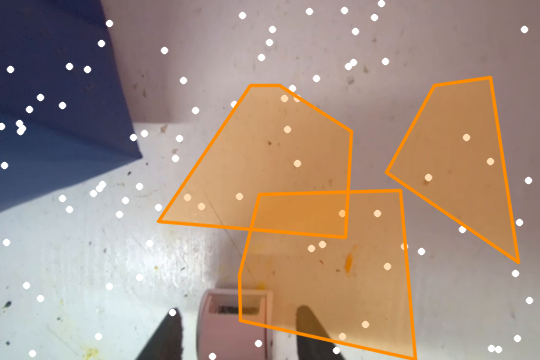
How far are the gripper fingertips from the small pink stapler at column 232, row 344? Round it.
1cm
